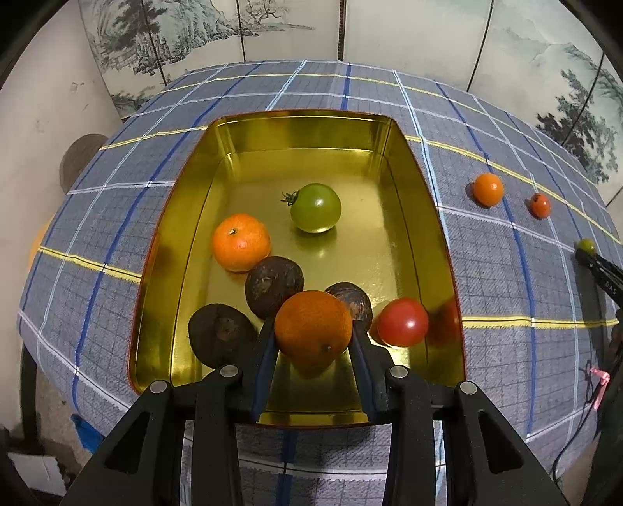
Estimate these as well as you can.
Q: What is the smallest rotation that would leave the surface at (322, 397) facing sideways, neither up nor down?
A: 89 deg
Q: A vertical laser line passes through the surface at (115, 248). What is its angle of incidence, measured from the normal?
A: 0 deg
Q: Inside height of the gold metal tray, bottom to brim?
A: 5 cm
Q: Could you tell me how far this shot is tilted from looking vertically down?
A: 29 deg
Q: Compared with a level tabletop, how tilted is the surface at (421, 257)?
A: 88 deg
